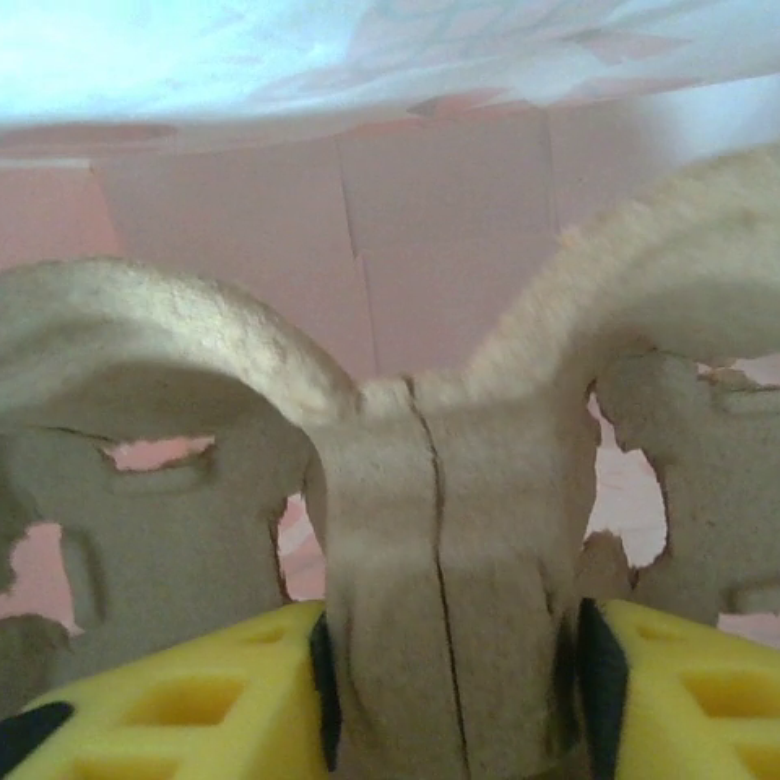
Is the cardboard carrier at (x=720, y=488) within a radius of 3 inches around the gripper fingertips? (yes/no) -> Yes
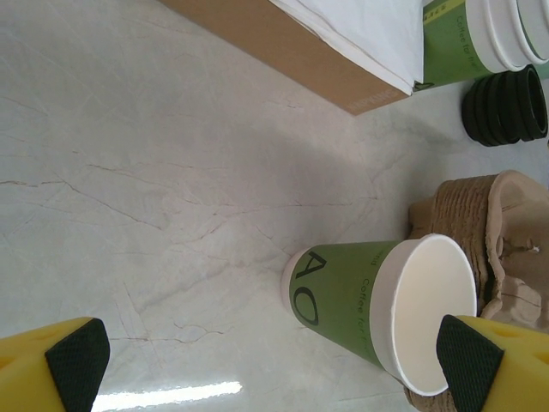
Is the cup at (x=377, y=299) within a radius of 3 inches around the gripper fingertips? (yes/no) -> No
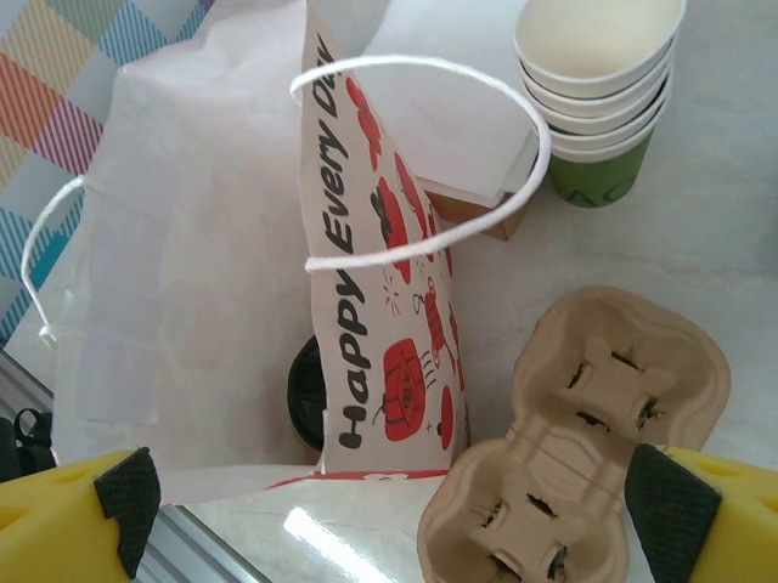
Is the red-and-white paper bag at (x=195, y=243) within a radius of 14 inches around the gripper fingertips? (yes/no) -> Yes
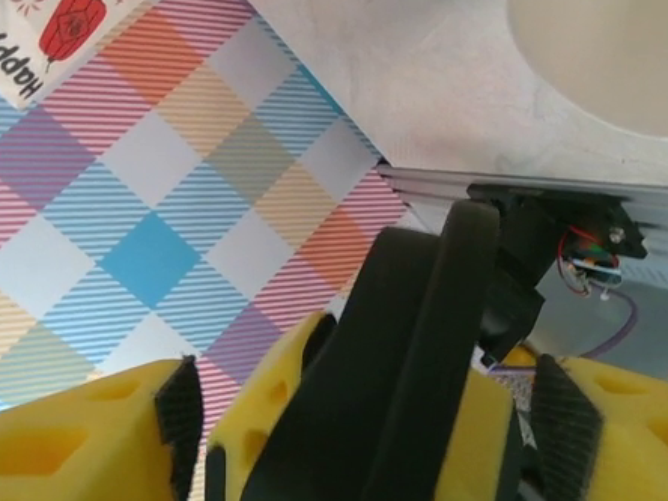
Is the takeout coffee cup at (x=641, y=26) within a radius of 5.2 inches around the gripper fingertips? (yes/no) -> No
